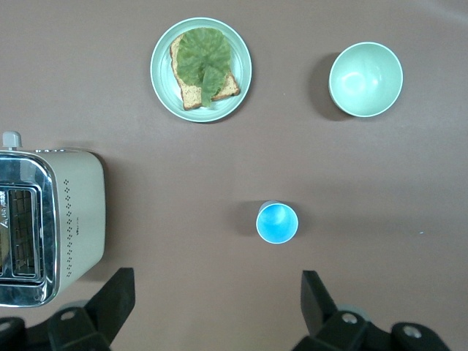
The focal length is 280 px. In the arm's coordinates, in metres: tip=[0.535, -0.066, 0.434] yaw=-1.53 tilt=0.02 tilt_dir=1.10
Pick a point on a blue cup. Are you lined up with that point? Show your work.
Blue cup: pixel (276, 219)
Going straight down, the gripper lands at: (235, 191)
Gap right in the picture ≈ 0.085 m
Gap up in the picture ≈ -0.058 m
Picture right, in the arm's axes = (cos(yaw), sin(yaw)) = (cos(-1.53), sin(-1.53)) = (0.041, -0.999)
Picture up, in the arm's axes = (-sin(yaw), cos(yaw)) = (0.999, 0.041)
Move = gap right × picture right + gap up × picture up = 0.085 × (0.041, -0.999) + (-0.058) × (0.999, 0.041) = (-0.054, -0.087) m
New position = tip + move = (0.535, -0.066) + (-0.054, -0.087) = (0.481, -0.153) m
Length of the move = √((-0.054)² + (-0.087)²) = 0.102 m
Lined up (within 0.02 m)? 0.102 ≥ 0.02, so no
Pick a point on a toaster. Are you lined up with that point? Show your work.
Toaster: pixel (53, 197)
Going straight down, the gripper lands at: (235, 191)
Gap right in the picture ≈ -0.279 m
Gap up in the picture ≈ 0.017 m, ignoring height (the point only appears below the landing spot because of the viewpoint)
Picture right, in the arm's axes = (cos(yaw), sin(yaw)) = (cos(-1.53), sin(-1.53)) = (0.041, -0.999)
Picture up, in the arm's axes = (-sin(yaw), cos(yaw)) = (0.999, 0.041)
Move = gap right × picture right + gap up × picture up = -0.279 × (0.041, -0.999) + 0.017 × (0.999, 0.041) = (0.006, 0.279) m
New position = tip + move = (0.535, -0.066) + (0.006, 0.279) = (0.541, 0.213) m
Length of the move = √(0.006² + 0.279²) = 0.279 m
Lined up (within 0.02 m)? 0.279 ≥ 0.02, so no
